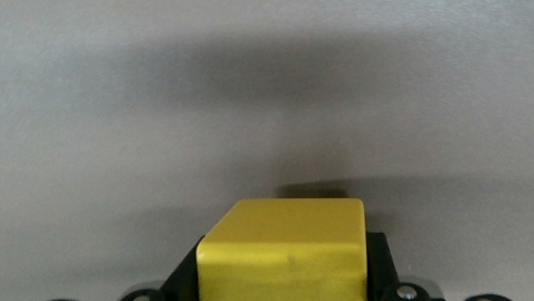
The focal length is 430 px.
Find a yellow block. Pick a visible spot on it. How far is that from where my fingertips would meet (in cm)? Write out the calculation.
Where the fingertips would meet: pixel (291, 253), depth: about 16.4 cm
Yellow block: pixel (284, 261), depth: about 12.7 cm
Forward = object depth - fingertip depth = 12.7 - 16.4 = -3.7 cm
Right of the fingertips: about 0.0 cm
Down from the fingertips: about -1.1 cm
Distance = sqrt(forward^2 + right^2 + down^2) = sqrt((-3.7)^2 + 0.0^2 + (-1.1)^2) = 3.9 cm
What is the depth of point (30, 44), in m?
0.180
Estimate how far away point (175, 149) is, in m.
0.181
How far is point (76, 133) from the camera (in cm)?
18.4
